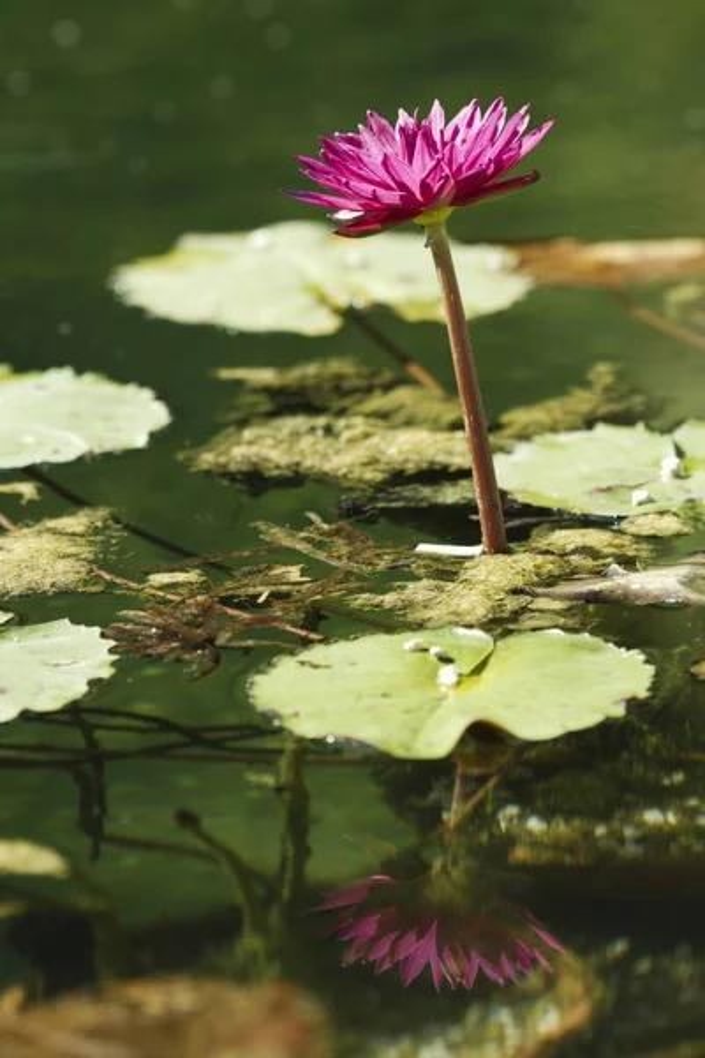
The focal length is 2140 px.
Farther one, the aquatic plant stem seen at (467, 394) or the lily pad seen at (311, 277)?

The lily pad

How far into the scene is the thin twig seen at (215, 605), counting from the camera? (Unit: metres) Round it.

0.93 m

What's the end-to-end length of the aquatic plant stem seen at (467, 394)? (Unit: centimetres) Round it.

15 cm

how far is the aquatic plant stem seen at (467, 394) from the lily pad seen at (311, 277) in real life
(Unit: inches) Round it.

18 in

